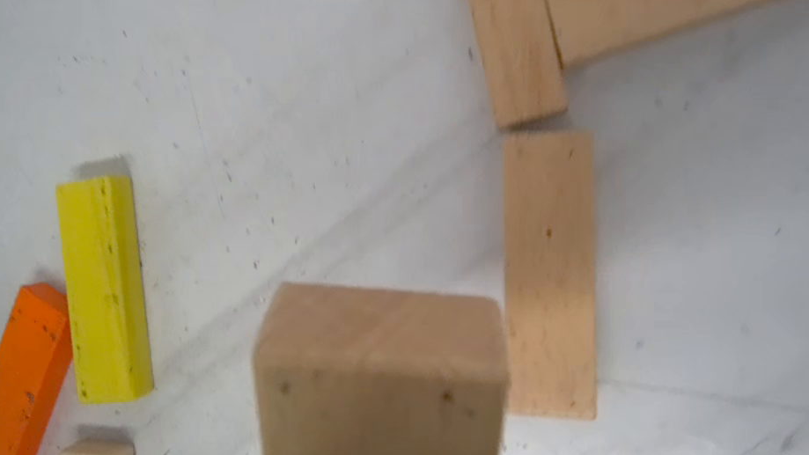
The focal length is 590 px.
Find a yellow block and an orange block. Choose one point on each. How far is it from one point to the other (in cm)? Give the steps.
Yellow block: at (98, 204), depth: about 24.9 cm
Orange block: at (33, 355), depth: about 26.0 cm
Offset in the image plane: about 7.0 cm
Depth offset = 26.0 - 24.9 = 1.1 cm
Straight-line distance = sqrt(offset in the image plane^2 + depth offset^2) = sqrt(7.0^2 + 1.1^2) = 7.1 cm
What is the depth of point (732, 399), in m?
0.195
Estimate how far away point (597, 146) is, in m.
0.207
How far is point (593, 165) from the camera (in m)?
0.194
